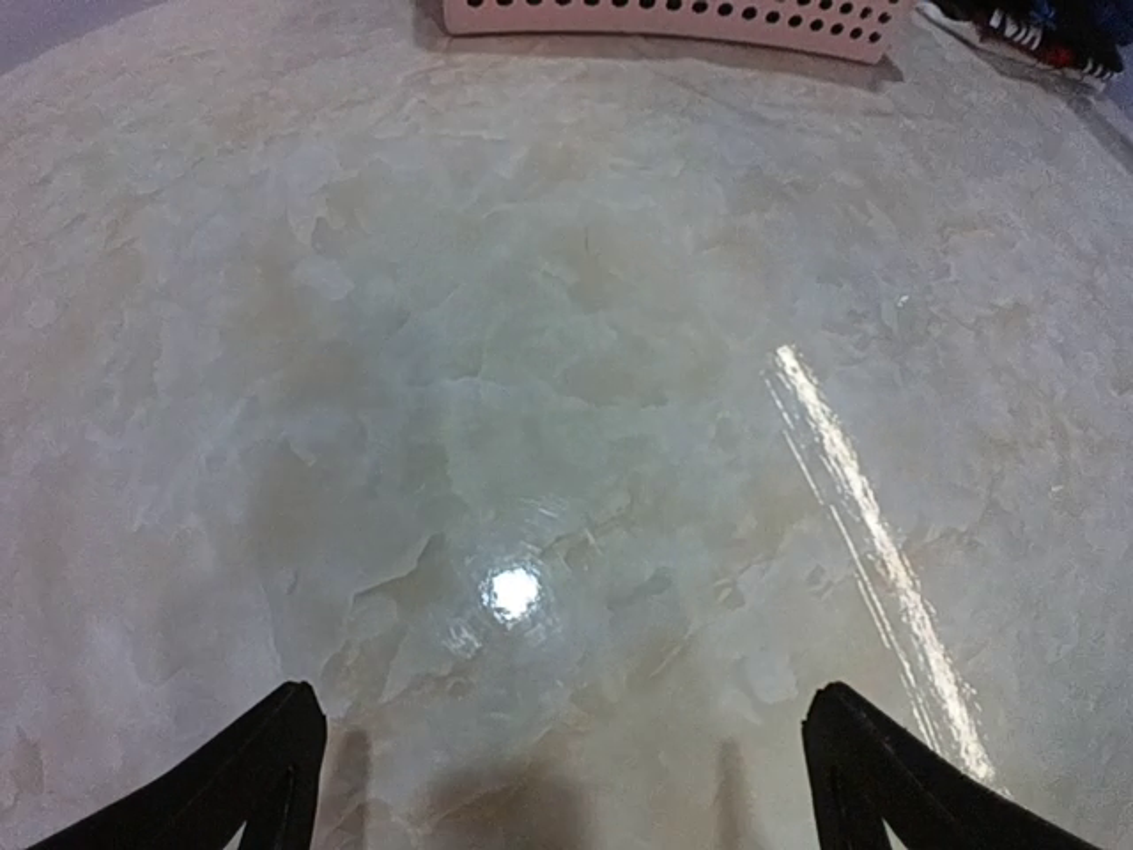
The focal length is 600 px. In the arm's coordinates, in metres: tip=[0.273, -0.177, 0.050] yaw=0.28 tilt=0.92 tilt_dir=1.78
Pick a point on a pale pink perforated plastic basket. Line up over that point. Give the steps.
Pale pink perforated plastic basket: pixel (836, 27)
Spot straight below the gripper: (545, 721)
Gap right in the image ≈ 0.161 m
Gap up in the image ≈ 0.335 m
Image right, in the arm's axes = (cos(yaw), sin(yaw)) = (cos(0.28), sin(0.28)) = (0.961, 0.276)
Image up, in the arm's axes = (-sin(yaw), cos(yaw)) = (-0.276, 0.961)
Move = gap right × image right + gap up × image up = 0.161 × (0.961, 0.276) + 0.335 × (-0.276, 0.961) = (0.062, 0.366) m
New position = tip + move = (0.273, -0.177) + (0.062, 0.366) = (0.335, 0.189) m
Distance to move = √(0.062² + 0.366²) = 0.371 m
Lined up to begin with (within 0.02 m)? 0.371 ≥ 0.02, so no
